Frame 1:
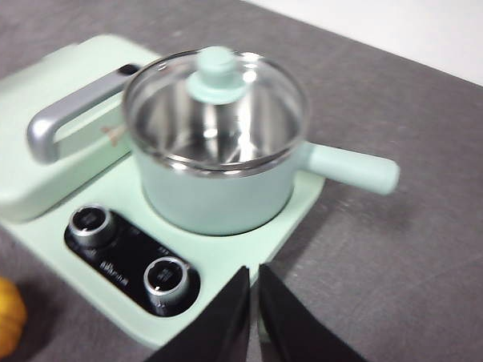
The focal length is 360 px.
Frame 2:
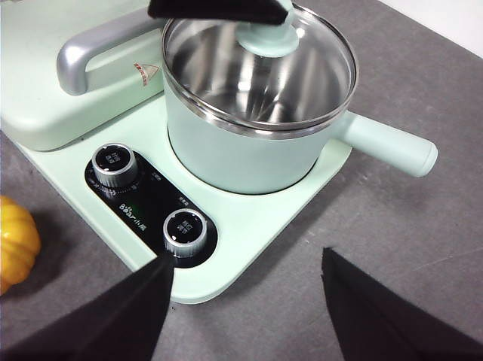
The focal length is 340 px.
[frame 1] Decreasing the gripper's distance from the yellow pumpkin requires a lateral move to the left.
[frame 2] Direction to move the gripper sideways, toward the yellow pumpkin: left.
